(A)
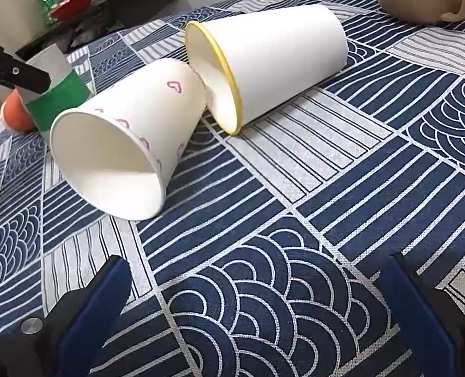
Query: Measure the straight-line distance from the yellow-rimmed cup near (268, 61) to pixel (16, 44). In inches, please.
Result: 54.3
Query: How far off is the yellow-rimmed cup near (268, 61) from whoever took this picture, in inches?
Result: 6.6
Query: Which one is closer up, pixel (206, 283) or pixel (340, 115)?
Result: pixel (206, 283)
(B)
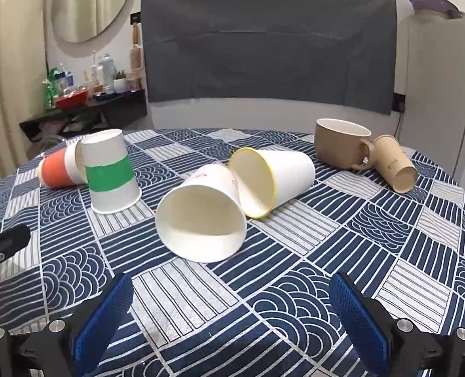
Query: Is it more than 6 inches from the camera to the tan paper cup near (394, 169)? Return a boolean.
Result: True
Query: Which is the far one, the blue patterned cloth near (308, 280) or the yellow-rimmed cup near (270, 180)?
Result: yellow-rimmed cup
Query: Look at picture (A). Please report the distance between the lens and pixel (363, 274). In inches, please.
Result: 4.7
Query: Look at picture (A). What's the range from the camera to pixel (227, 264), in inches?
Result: 5.7
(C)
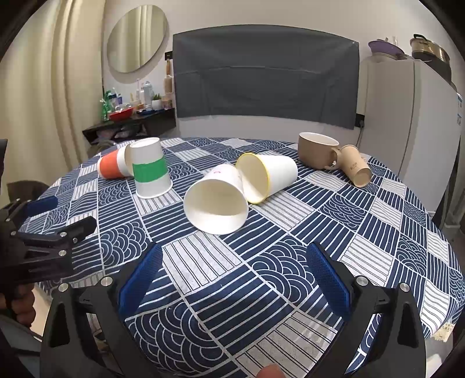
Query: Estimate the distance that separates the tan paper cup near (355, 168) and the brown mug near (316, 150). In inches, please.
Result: 3.8
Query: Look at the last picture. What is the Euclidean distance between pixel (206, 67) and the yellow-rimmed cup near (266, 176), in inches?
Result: 39.8
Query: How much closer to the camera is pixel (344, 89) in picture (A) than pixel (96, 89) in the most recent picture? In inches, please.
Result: 27.7
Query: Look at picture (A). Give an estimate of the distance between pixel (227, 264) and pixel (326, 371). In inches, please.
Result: 2.6
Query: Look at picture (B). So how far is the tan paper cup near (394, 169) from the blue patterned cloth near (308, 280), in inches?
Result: 9.5
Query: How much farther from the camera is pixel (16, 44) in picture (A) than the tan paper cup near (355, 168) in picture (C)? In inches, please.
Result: 29.2
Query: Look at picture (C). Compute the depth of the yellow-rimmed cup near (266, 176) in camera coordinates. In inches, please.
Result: 9.2
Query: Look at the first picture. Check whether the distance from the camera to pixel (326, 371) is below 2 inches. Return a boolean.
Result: False
